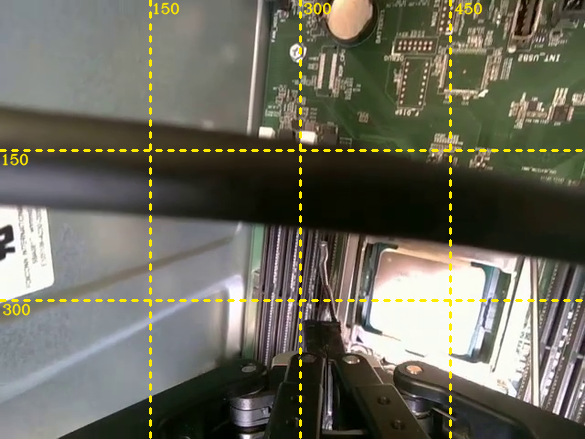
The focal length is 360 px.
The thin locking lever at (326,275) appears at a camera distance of 18 centimetres.
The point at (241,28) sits 16 centimetres from the camera.
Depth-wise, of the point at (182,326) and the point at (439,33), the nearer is the point at (439,33).
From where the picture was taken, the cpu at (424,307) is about 15 centimetres away.
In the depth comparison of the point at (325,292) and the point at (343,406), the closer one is the point at (343,406).
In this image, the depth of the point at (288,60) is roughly 17 centimetres.
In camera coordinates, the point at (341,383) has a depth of 10 centimetres.
